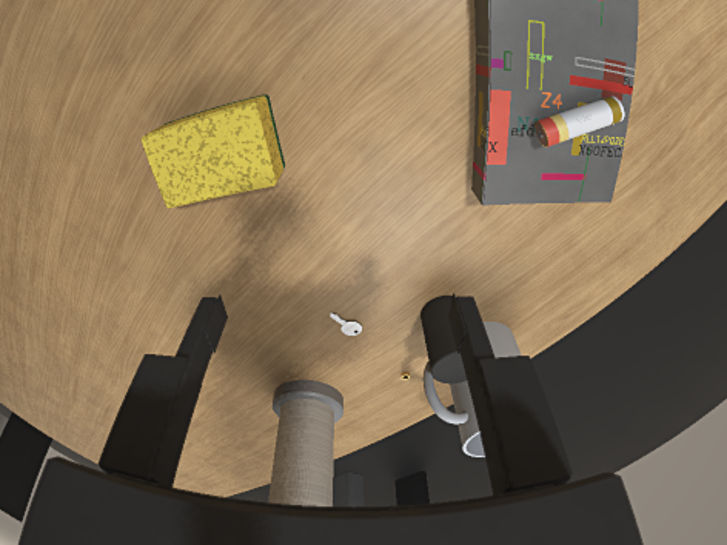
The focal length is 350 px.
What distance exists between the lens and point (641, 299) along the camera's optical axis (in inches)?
46.23

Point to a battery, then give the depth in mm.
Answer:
[578,120], 178 mm

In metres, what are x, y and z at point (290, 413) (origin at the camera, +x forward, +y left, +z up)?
(0.375, 0.084, -0.162)

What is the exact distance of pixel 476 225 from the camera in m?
0.28

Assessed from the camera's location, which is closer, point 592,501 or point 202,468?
point 592,501

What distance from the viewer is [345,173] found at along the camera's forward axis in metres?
0.25

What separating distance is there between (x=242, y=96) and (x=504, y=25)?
0.576 ft

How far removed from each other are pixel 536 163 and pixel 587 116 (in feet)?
0.17

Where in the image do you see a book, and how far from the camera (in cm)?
(547, 74), 17.7 cm

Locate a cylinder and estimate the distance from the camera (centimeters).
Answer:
[441,342], 28.0 centimeters

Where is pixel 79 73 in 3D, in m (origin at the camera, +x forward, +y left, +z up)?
(0.180, 0.225, 0.156)

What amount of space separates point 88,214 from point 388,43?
0.30 m

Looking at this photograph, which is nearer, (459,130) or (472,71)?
(472,71)

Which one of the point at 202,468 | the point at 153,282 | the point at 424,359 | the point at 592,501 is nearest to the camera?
the point at 592,501

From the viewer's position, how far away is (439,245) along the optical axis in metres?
0.29

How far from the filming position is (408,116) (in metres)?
0.22

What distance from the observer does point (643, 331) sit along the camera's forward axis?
1.31 metres

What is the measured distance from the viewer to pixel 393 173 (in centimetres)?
24.9

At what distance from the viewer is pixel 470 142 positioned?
9.21 inches

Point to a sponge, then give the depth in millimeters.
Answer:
(216,153), 200 millimeters

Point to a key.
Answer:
(347, 325)

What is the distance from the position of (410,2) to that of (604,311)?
57.05 inches
